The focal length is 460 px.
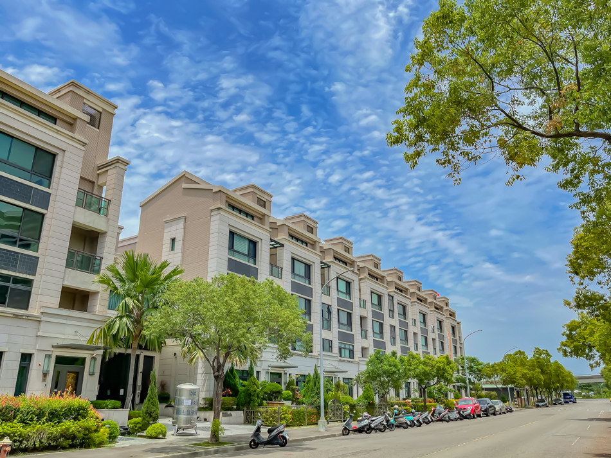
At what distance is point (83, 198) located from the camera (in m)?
26.5

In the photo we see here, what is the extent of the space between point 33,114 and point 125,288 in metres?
10.1

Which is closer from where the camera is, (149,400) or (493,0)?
(493,0)

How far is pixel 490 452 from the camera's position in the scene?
1553cm

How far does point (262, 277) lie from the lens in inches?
1452

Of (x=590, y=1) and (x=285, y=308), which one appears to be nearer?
(x=590, y=1)

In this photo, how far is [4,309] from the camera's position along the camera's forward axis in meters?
20.6

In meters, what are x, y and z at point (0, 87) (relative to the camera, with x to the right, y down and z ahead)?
(-15.42, -7.16, 23.33)

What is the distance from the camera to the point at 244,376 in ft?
111

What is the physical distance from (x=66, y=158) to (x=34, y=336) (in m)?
9.50

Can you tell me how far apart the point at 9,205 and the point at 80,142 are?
5.54 m

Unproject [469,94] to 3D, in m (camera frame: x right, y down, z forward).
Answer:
(3.90, -3.21, 10.94)

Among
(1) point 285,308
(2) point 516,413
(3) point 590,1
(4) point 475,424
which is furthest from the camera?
(2) point 516,413

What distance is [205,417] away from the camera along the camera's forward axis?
2828cm

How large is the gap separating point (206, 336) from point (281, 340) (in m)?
3.46

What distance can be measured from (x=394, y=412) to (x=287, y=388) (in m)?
8.81

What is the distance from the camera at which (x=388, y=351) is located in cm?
5931

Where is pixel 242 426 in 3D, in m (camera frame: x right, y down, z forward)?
(-3.70, 11.65, 27.19)

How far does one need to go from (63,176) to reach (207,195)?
38.5ft

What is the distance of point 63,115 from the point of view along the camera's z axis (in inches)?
1058

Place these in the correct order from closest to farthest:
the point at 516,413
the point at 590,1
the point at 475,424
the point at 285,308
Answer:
the point at 590,1 < the point at 285,308 < the point at 475,424 < the point at 516,413

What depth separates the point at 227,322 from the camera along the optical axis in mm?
18594
